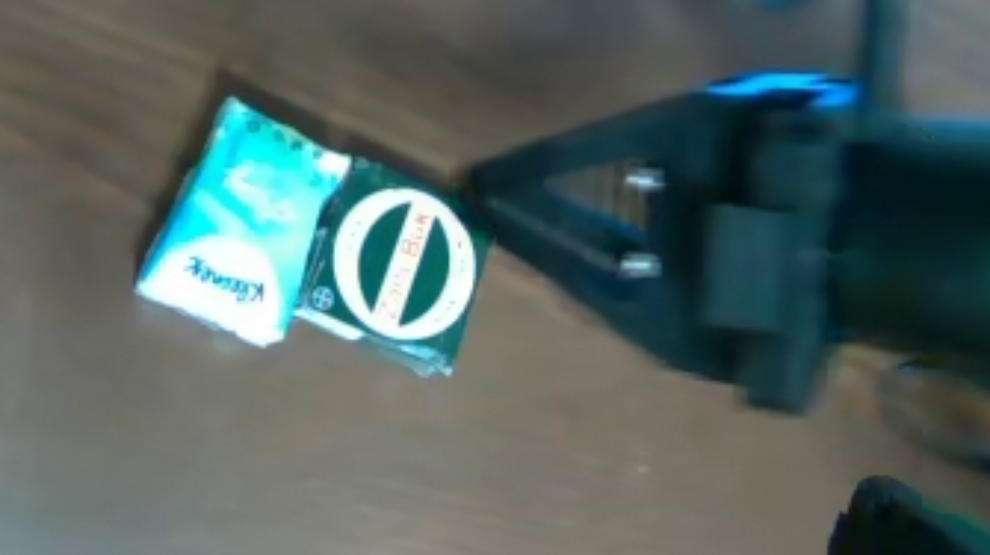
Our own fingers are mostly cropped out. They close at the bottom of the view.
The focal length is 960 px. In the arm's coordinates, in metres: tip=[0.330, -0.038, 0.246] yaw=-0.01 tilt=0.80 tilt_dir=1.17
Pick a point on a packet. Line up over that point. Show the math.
Packet: at (226, 264)
Spot straight below the gripper: (81, 480)
Gap right in the image ≈ 0.038 m
Gap up in the image ≈ 0.072 m
Image right, in the arm's axes = (cos(yaw), sin(yaw)) = (cos(-0.01), sin(-0.01)) = (1.000, -0.010)
Image up, in the arm's axes = (-sin(yaw), cos(yaw)) = (0.010, 1.000)
Move = gap right × image right + gap up × image up = 0.038 × (1.000, -0.010) + 0.072 × (0.010, 1.000) = (0.039, 0.072) m
Goal = tip + move = (0.330, -0.038) + (0.039, 0.072) = (0.369, 0.034) m
Length of the move = √(0.039² + 0.072²) = 0.082 m
Lined up before moving (within 0.02 m)? 0.082 ≥ 0.02, so no
